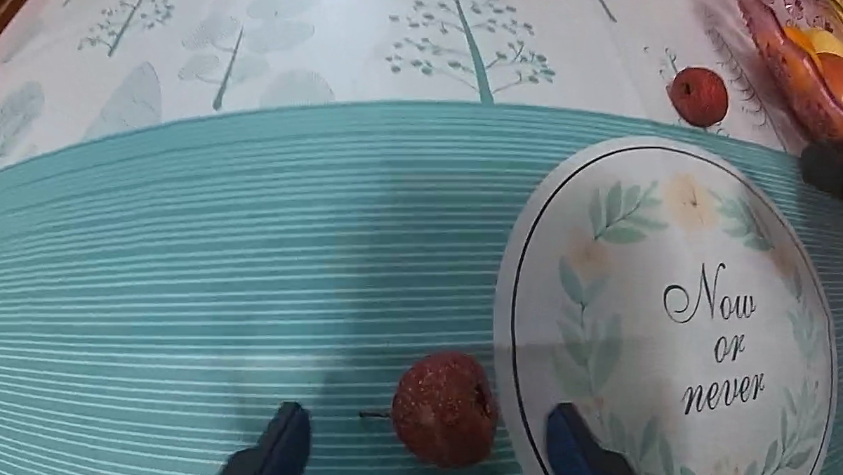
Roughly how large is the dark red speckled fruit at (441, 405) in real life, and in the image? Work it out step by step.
Actual size ≈ 3.3 cm
Edges: (426, 357), (461, 467)
Size in pixels = √((461 − 426)² + (467 − 357)²) = 115 px
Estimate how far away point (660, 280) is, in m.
0.160
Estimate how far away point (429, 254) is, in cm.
15.8
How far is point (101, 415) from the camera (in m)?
0.132
